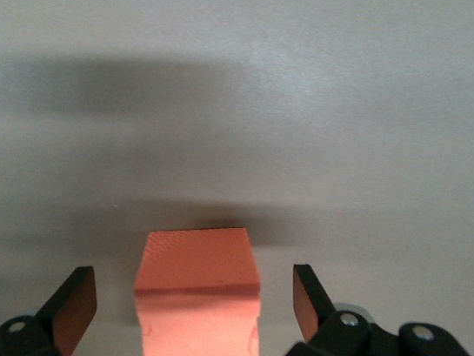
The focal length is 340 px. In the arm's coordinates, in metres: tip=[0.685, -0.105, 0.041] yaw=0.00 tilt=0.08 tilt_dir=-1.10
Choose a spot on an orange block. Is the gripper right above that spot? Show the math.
Orange block: at (197, 287)
Going straight down, the gripper lands at: (194, 270)
Gap right in the picture ≈ 0.001 m
Gap up in the picture ≈ -0.001 m
Picture right, in the arm's axes = (cos(yaw), sin(yaw)) = (cos(0.00), sin(0.00)) = (1.000, 0.000)
Picture up, in the arm's axes = (-sin(yaw), cos(yaw)) = (0.000, 1.000)
Move = gap right × picture right + gap up × picture up = 0.001 × (1.000, 0.000) + (-0.001) × (0.000, 1.000) = (0.001, -0.001) m
Target = tip + move = (0.685, -0.105) + (0.001, -0.001) = (0.686, -0.106) m
Distance to move = √(0.001² + (-0.001)²) = 0.001 m
Lined up (within 0.02 m)? 0.001 < 0.02, so yes
